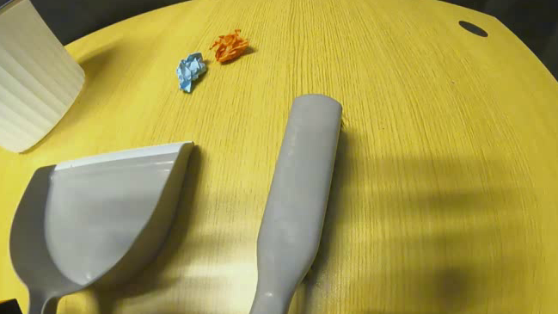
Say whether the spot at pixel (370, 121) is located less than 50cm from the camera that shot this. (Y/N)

Y

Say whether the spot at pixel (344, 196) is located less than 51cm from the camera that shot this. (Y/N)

Y

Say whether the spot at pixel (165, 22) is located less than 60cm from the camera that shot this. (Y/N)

Y

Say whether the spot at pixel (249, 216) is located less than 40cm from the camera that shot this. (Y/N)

Y

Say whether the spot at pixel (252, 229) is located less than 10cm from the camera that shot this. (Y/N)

N

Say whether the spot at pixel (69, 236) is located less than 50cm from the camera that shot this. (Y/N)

Y

